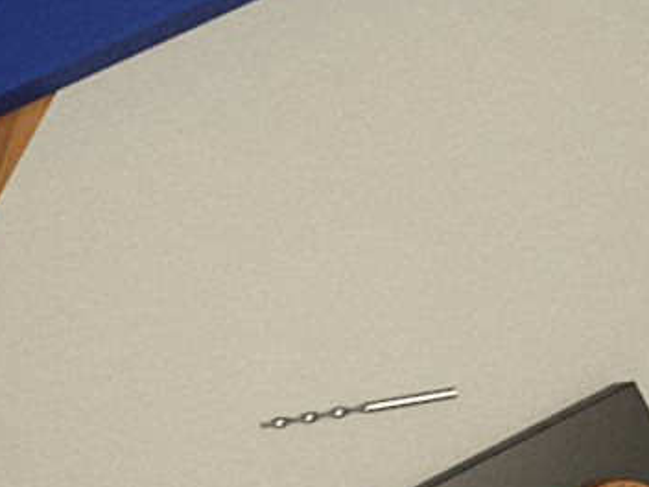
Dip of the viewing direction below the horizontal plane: 82 degrees
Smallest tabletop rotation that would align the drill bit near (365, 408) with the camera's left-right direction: 10 degrees
